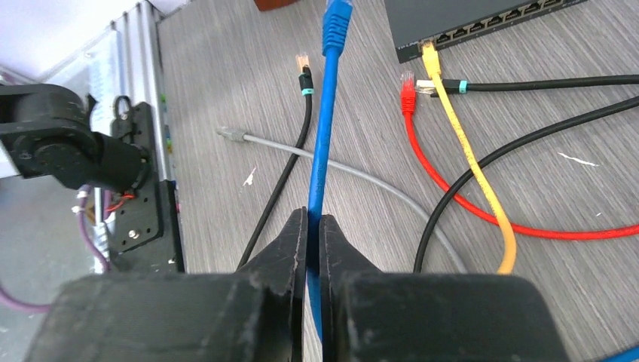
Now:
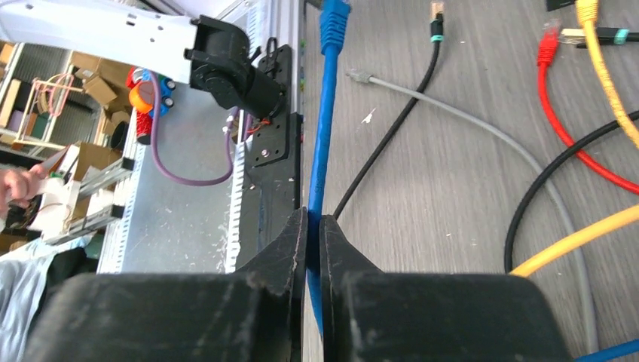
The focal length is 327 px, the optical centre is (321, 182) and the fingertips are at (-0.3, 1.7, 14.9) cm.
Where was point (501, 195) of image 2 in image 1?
[397, 247]
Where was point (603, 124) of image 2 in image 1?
[468, 167]
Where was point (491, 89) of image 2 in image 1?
[367, 139]
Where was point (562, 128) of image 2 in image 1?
[436, 173]
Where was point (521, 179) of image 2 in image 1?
[412, 229]
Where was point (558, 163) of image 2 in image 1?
[442, 206]
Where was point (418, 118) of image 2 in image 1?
[302, 175]
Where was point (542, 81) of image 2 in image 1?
[410, 129]
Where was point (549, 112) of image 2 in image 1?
[422, 159]
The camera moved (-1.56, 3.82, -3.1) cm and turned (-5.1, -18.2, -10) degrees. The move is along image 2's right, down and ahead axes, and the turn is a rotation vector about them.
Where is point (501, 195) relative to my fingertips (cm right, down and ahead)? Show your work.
Match in image 1: (397, 247)
Lens distortion: small
Corrected for the turn = (397, 247) rotated by (5.1, 18.2, 10) degrees = (504, 247)
Disparity in y = 247 - 195 = 52 px
Pixels from centre = 247 - 182 = 65 px
Depth = (focal length * move down - pixels from centre * move ahead) / disparity = (327 * 3.82 - 65 * (-3.1)) / 52 = (1249.14 - (-201.5)) / 52 = 1450.64 / 52 = 27.9 cm
Right of the camera: about 15.5 cm
Down from the camera: about 1.2 cm
From the fingertips = (right, down, depth) - fingertips = (15.5, 1.2, 27.9) - (-0.3, 1.7, 14.9) = (15.8, -0.5, 13.0) cm
Is that point where the fingertips would close? no
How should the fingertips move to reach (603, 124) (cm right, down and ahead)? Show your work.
Match in image 1: (468, 167)
Lens distortion: small
Corrected for the turn = (468, 167) rotated by (5.1, 18.2, 10) degrees = (624, 173)
Disparity in y = 173 - 124 = 49 px
Pixels from centre = 173 - 182 = -9 px
Depth = (focal length * move down - pixels from centre * move ahead) / disparity = (327 * 3.82 - (-9) * (-3.1)) / 49 = (1249.14 - 27.9) / 49 = 1221.24 / 49 = 24.9 cm
Right of the camera: about 21.8 cm
Down from the camera: about -4.4 cm
From the fingertips = (right, down, depth) - fingertips = (21.8, -4.4, 24.9) - (-0.3, 1.7, 14.9) = (22.1, -6.1, 10.0) cm
Is that point where the fingertips would close? no
